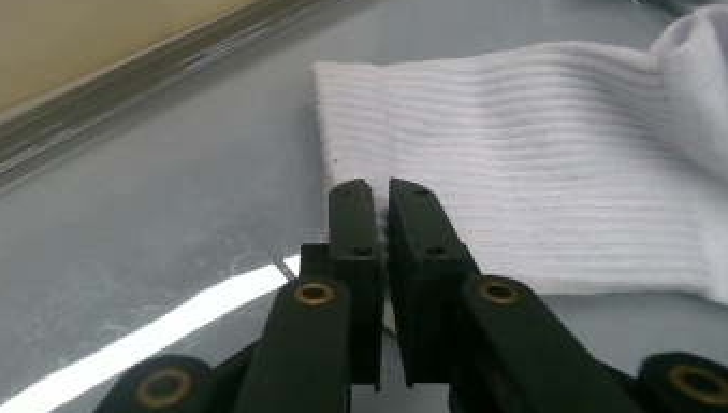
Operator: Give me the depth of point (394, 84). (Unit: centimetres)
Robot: The camera is 12.0 cm from point (394, 84).
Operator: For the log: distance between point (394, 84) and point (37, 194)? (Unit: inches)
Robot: Around 3.9 in, point to point.
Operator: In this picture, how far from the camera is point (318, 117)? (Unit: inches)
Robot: 4.4 in, roughly.
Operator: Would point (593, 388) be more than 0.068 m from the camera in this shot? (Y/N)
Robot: N.
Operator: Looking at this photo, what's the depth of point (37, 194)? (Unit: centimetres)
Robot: It's about 12.0 cm away.
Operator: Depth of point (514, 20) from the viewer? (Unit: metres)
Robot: That's 0.172 m.
